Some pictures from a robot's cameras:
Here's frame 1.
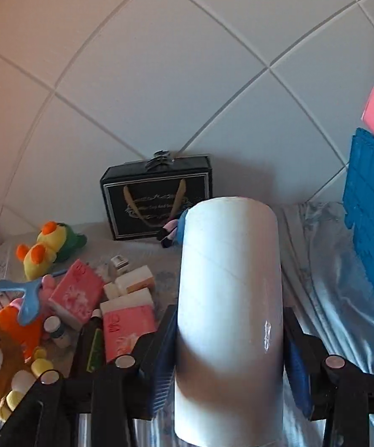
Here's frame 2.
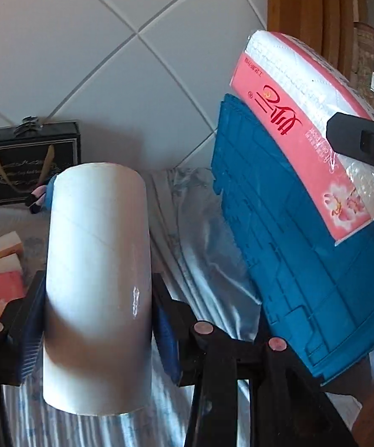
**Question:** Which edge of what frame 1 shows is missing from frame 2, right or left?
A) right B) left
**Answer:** B)

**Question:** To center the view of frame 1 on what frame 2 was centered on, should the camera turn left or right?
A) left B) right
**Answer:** B)

